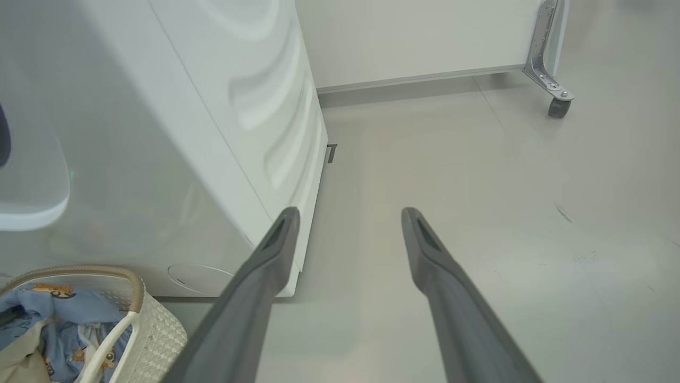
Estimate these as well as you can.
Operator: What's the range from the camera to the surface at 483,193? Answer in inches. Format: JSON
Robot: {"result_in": 21.4}
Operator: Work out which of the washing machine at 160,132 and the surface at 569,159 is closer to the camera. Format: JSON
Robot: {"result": "washing machine at 160,132"}
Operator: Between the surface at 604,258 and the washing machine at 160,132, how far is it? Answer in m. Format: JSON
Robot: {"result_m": 0.615}
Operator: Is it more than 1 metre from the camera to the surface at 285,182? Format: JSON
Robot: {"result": false}
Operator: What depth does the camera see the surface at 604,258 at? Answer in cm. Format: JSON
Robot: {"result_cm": 40.0}
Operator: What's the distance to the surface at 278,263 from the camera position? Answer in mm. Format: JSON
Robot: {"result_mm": 85}
